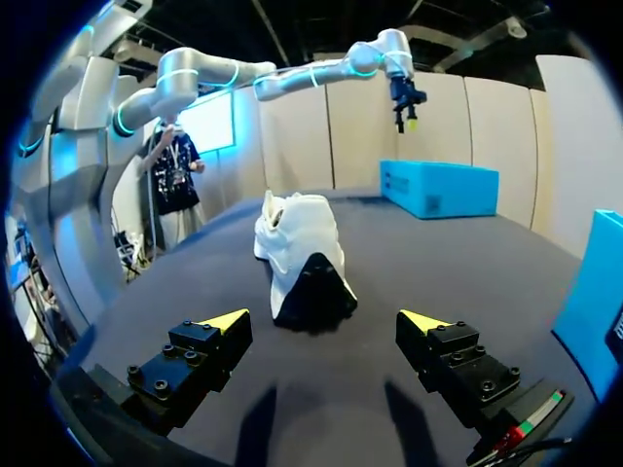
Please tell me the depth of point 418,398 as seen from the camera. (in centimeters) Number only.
10.5
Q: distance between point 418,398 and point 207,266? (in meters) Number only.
0.365
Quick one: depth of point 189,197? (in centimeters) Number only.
119.6
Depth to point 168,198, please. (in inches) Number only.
42.2
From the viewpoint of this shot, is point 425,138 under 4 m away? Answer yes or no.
Yes.
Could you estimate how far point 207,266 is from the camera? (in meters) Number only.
0.327
